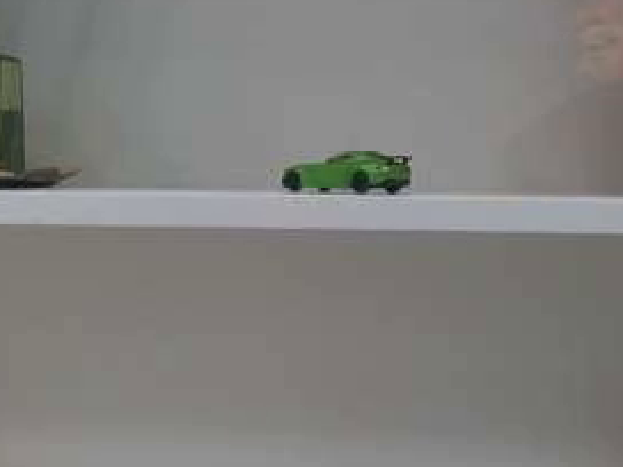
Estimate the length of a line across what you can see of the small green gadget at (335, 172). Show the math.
True size ≈ 8.0 cm
Edges: (282, 172), (411, 172)
Apparent size = 411 − 282 = 129 px
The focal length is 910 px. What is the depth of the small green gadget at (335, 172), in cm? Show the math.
Distance from the camera = focal length × true size / apparent size = 910 × 8.0 / 129 = 56.4 cm
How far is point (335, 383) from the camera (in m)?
0.741
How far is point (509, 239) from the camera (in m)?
0.707
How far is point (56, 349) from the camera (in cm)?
75.8
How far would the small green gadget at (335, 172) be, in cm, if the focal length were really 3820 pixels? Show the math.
Distance from the camera = focal length × true size / apparent size = 3820 × 8.0 / 129 = 236.9 cm
